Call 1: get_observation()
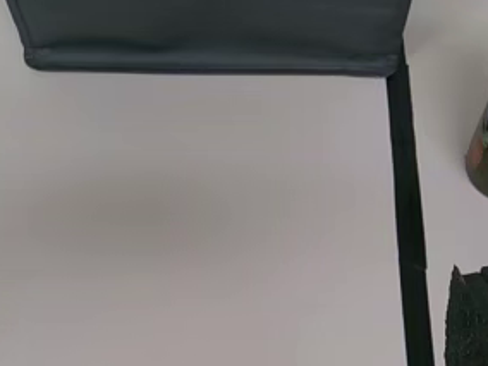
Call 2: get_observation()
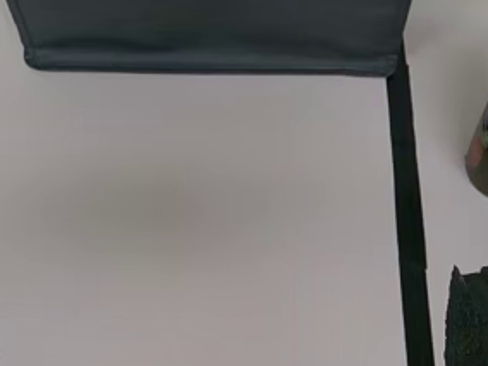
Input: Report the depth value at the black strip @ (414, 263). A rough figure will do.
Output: 18 inches
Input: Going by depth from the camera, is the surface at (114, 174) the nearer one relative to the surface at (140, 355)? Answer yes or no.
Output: No
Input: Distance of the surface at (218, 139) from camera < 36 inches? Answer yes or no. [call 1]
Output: Yes
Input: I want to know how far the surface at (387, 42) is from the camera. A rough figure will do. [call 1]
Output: 21 inches
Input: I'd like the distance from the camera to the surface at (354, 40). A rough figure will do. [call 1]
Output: 21 inches
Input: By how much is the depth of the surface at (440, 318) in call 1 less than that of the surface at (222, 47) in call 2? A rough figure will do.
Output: 4 inches
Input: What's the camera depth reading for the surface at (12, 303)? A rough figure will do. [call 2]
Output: 18 inches
